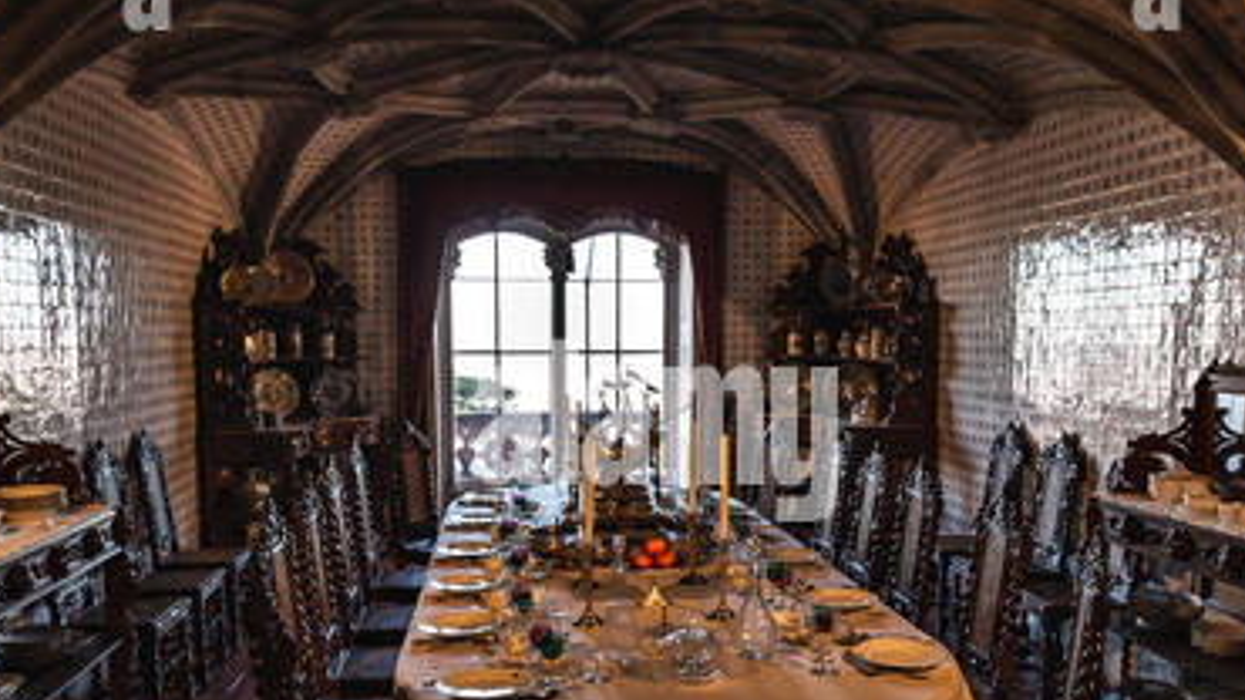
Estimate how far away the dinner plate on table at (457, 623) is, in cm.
418.8
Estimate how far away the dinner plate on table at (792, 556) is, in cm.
548.0
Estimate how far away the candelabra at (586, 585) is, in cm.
415.8
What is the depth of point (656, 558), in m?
4.859
